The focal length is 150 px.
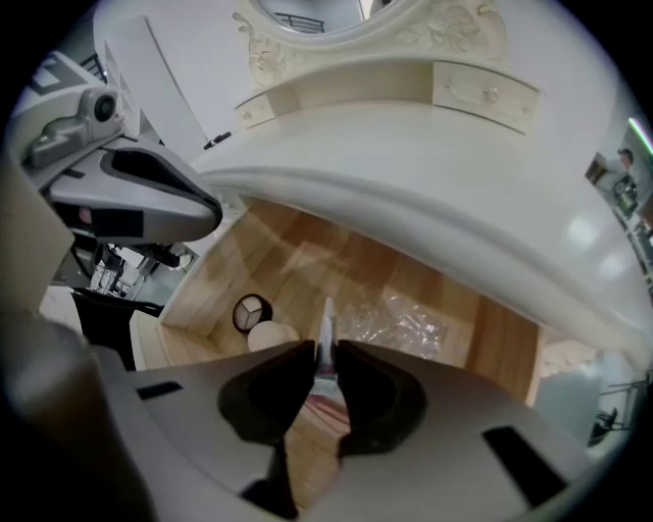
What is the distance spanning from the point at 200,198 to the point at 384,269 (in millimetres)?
191

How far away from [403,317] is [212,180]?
0.828 feet

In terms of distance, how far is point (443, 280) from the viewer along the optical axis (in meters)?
0.16

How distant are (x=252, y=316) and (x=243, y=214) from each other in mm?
126

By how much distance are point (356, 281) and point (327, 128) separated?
0.530 feet

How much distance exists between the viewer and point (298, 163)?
7.3cm

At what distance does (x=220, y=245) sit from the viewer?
161mm

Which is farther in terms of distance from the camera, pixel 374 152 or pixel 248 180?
pixel 248 180

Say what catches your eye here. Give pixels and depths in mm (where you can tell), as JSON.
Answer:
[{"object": "round black-rimmed compact", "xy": [252, 311], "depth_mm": 173}, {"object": "pale round puff", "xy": [271, 334], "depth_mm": 141}, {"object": "thin makeup tube", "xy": [327, 317]}, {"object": "crumpled clear wrapper", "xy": [402, 317]}]

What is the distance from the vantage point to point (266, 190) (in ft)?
0.29

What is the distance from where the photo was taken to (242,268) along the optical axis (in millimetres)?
199

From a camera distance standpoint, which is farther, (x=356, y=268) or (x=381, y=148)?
(x=356, y=268)

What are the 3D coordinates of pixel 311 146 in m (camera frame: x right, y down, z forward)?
(-0.011, -0.077, 0.086)

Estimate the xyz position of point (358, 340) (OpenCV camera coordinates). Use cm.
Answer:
(3.1, 7.9, 14.9)

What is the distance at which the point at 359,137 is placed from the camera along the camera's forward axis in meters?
0.08

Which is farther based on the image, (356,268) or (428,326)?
(356,268)

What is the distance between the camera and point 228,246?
169 millimetres

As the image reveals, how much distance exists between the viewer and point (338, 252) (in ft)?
0.69
